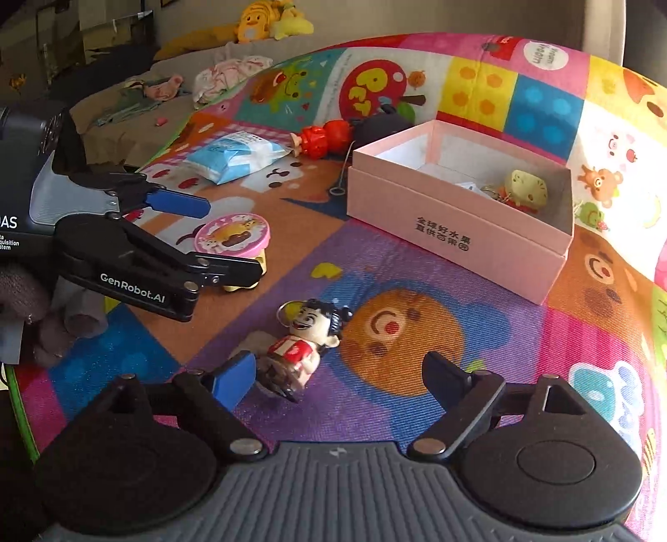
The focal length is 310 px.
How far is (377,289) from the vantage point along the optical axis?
0.231 meters

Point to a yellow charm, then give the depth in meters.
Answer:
(525, 188), 0.303 meters

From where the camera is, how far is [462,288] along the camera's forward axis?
23.1 centimetres

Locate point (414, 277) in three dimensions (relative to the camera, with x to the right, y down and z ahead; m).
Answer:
(0.060, -0.004, 0.240)

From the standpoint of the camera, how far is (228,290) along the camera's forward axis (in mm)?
223

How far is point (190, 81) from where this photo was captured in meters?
1.403

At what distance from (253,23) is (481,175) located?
1518 millimetres

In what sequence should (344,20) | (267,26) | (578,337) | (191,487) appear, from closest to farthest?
(191,487) → (578,337) → (344,20) → (267,26)

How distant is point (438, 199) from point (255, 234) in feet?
0.461

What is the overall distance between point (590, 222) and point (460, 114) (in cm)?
23.9

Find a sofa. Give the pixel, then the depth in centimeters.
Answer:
(187, 79), 141.0 centimeters

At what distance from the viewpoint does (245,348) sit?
0.624 ft

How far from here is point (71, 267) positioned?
105 mm

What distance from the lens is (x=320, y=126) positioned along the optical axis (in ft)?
1.557

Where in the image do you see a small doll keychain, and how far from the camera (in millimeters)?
(306, 338), 168 millimeters

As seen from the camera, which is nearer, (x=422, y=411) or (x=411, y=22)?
(x=422, y=411)

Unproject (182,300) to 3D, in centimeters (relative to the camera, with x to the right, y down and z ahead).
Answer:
(-7.0, 0.8, 12.8)

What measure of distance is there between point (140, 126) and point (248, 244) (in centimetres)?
131.0

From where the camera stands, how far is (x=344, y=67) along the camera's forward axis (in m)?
0.432

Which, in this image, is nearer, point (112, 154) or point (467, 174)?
point (467, 174)
